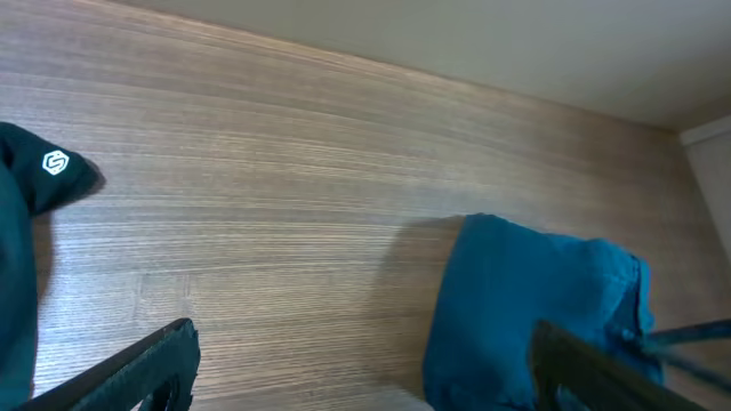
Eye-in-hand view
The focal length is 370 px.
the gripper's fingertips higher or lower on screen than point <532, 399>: Higher.
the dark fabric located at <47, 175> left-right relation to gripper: Left.
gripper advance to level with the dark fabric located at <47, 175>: 20.2cm.
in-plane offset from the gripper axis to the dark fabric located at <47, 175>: 25.5cm left and 3.5cm down.
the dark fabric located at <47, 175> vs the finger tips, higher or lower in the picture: Higher.
